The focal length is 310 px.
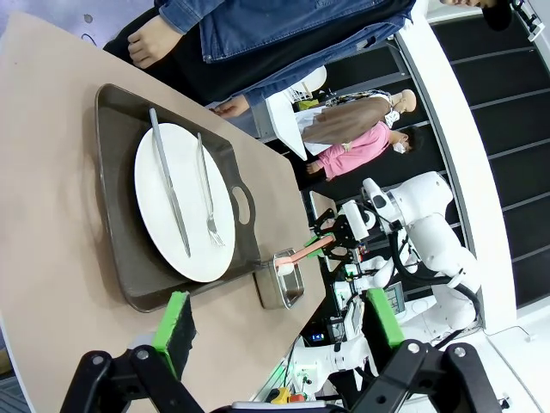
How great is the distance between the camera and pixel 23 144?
0.236m

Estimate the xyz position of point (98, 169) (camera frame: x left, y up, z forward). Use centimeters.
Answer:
(21.2, 5.1, 33.5)

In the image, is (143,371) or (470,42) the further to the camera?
(470,42)

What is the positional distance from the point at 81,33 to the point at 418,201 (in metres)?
1.804

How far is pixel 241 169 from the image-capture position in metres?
0.767

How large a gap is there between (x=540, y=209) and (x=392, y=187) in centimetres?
251.3

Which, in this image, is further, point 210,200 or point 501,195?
point 501,195

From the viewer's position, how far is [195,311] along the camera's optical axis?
439 millimetres

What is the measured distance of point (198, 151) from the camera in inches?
21.33

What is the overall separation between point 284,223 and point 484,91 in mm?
4671

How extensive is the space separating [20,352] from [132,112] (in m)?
0.345

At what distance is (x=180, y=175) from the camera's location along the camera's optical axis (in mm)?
483

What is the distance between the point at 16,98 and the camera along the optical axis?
0.229 meters

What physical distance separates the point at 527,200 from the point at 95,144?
5106 millimetres

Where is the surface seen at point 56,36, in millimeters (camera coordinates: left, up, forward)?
(280, 224, 285)

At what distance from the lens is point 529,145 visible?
11.555ft

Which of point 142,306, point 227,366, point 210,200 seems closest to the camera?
point 142,306

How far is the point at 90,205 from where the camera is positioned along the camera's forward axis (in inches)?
12.26

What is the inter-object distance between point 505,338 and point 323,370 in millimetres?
3922

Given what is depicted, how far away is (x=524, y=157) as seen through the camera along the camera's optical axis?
3564 mm

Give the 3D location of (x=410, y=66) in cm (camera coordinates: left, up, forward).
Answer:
(-219.7, 233.0, 435.0)

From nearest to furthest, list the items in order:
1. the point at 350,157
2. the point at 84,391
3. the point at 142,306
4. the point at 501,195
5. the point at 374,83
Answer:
the point at 84,391, the point at 142,306, the point at 350,157, the point at 501,195, the point at 374,83

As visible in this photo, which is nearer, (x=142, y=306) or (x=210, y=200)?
(x=142, y=306)
